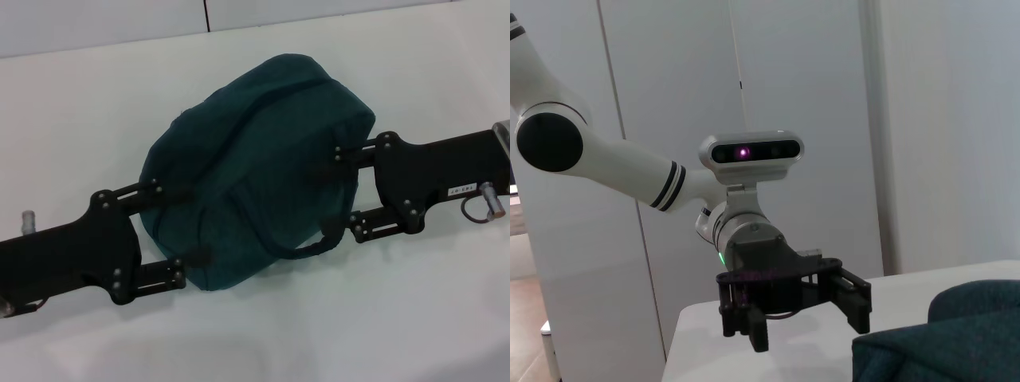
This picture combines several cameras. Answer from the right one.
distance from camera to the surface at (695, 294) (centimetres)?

about 136.1 centimetres

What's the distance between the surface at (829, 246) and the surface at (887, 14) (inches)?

about 23.0 inches

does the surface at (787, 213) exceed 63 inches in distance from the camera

no

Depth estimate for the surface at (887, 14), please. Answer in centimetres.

about 108.5 centimetres

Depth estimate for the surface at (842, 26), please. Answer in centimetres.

about 116.2 centimetres

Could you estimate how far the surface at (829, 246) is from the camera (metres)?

about 1.282 metres

